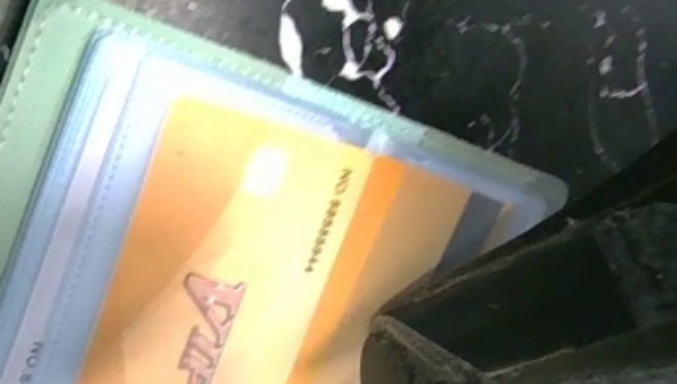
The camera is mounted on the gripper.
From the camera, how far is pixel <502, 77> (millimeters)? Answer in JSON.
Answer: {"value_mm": 226}
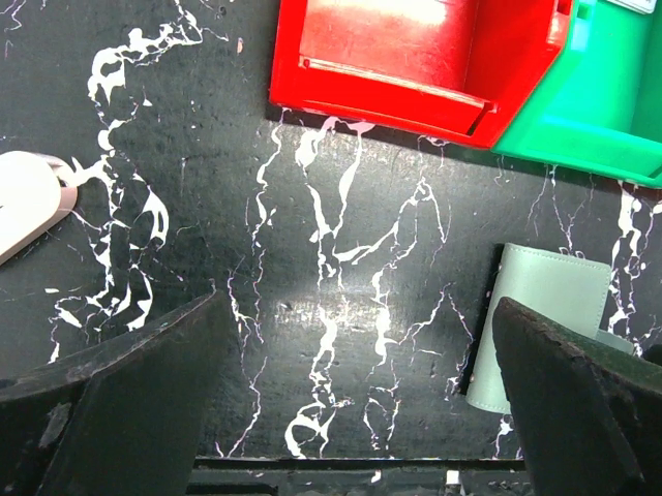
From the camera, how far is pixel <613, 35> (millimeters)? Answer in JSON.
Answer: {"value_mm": 271}
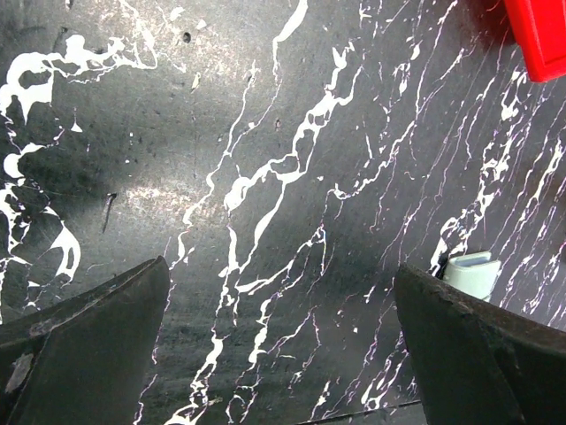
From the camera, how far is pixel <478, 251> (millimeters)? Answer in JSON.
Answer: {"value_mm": 388}
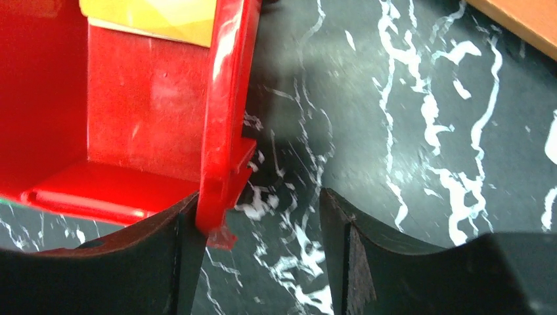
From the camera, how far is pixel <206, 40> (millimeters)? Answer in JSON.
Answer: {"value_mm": 153}
